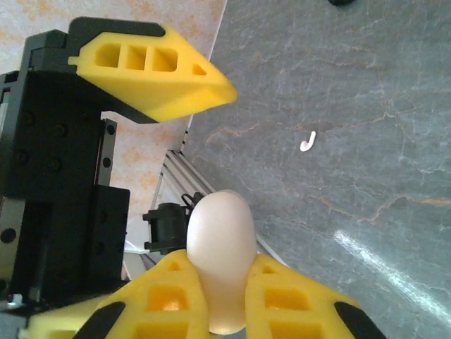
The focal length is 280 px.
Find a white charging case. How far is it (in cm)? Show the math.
Pixel: (220, 246)
Endpoints: (195, 266), (254, 258)
Apparent span = √((254 − 195)² + (266 − 258)²) = 60 px
Physical span ≈ 1.8 cm
Depth = focal length × physical span / apparent span = 280 × 1.8 / 60 = 8.4 cm
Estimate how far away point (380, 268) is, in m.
0.306
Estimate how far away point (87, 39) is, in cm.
10.2
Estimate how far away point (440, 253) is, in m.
0.264
